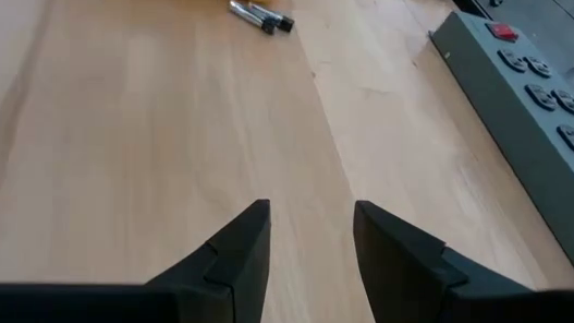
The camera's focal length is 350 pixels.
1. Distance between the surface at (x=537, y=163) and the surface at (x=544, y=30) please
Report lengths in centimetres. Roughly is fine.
Approx. 388 centimetres
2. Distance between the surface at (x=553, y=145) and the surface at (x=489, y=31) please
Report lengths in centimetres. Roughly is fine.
Approx. 16 centimetres
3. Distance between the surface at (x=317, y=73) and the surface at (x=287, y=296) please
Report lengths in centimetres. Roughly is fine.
Approx. 18 centimetres
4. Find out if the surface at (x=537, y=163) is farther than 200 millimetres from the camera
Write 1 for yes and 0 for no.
1
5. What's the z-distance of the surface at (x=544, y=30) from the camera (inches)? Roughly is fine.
Approx. 128 inches
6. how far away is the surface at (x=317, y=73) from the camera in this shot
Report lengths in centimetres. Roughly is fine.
Approx. 29 centimetres
